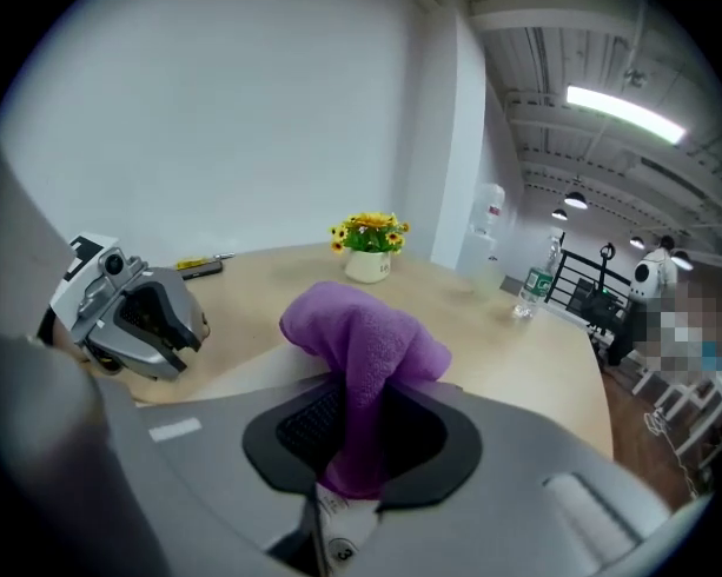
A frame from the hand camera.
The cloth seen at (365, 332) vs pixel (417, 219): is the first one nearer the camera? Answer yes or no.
yes
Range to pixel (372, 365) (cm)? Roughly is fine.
Maybe 9 cm.
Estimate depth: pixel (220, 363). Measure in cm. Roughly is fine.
Maybe 19 cm.
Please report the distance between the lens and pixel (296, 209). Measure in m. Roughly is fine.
0.67 m, roughly.
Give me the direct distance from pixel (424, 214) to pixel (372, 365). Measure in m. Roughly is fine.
Looks like 1.08 m.
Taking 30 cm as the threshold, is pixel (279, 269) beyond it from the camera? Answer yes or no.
yes
